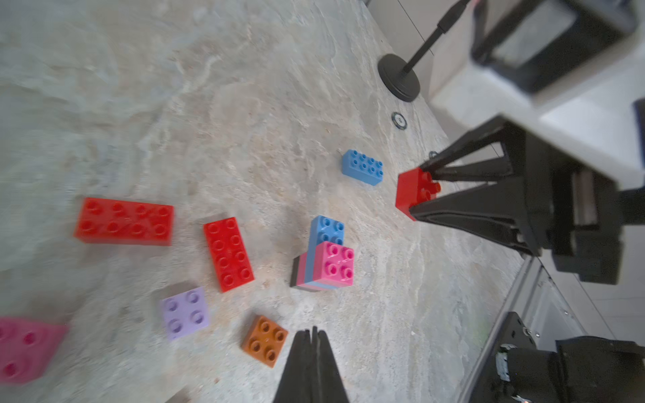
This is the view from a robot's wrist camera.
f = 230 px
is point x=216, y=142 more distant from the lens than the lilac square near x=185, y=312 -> yep
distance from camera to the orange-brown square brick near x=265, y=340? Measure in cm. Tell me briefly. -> Maybe 20.1 cm.
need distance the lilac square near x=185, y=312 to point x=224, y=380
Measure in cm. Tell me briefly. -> roughly 6.6 cm
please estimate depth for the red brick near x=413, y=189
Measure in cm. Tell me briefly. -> About 19.3 cm.
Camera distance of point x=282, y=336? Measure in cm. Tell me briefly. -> 20.7 cm, roughly.
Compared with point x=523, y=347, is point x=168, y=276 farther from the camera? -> nope
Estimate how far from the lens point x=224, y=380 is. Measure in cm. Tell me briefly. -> About 19.3 cm from the camera.
